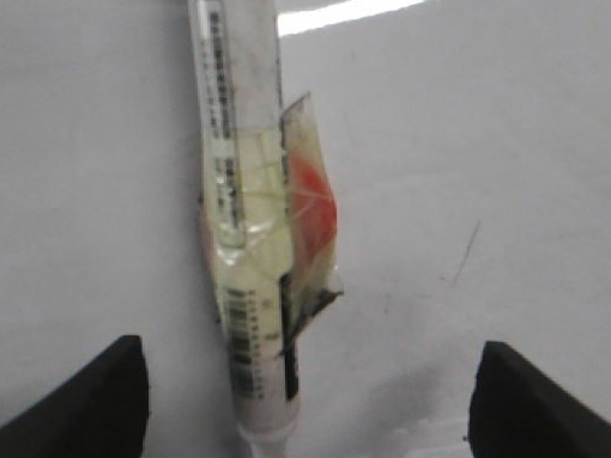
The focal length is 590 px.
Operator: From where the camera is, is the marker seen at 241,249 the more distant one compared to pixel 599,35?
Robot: No.
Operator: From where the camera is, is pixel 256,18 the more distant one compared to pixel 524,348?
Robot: No.
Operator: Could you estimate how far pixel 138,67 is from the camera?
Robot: ~4.9 in.
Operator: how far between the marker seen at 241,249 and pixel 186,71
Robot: ~1.7 in.
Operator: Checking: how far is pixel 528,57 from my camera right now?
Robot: ~5.5 in.
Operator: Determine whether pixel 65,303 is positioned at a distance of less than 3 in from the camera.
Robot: No.
